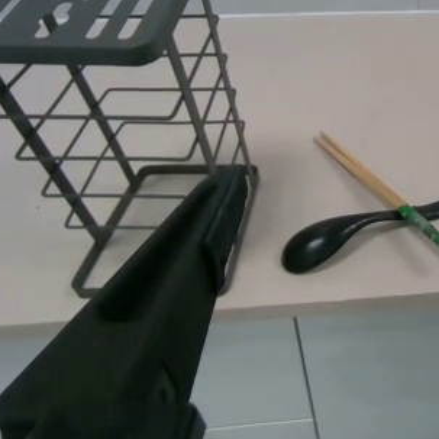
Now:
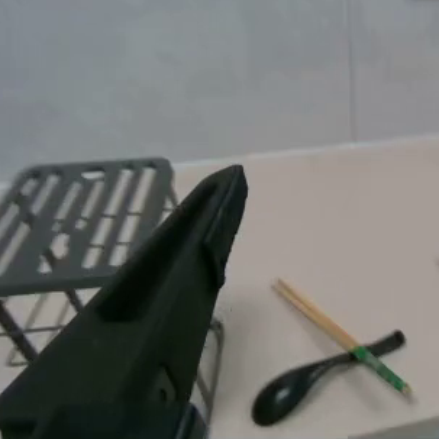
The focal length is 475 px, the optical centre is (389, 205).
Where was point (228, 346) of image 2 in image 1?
[261, 193]
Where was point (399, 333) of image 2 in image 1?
out of view
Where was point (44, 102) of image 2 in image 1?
out of view
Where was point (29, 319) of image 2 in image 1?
[61, 145]
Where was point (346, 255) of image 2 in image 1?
[399, 118]
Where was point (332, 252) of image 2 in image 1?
[383, 113]
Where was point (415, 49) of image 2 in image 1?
out of view
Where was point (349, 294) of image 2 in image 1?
[399, 156]
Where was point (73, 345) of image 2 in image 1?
on the gripper
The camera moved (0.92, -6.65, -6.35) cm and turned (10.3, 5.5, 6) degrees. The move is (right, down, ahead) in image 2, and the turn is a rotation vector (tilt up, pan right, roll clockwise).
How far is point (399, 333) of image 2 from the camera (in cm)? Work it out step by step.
In image 1: out of view, so can't triangulate
Depth ≈ 50.2 cm
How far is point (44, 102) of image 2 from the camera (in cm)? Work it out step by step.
In image 1: out of view, so can't triangulate
Depth ≈ 76.1 cm
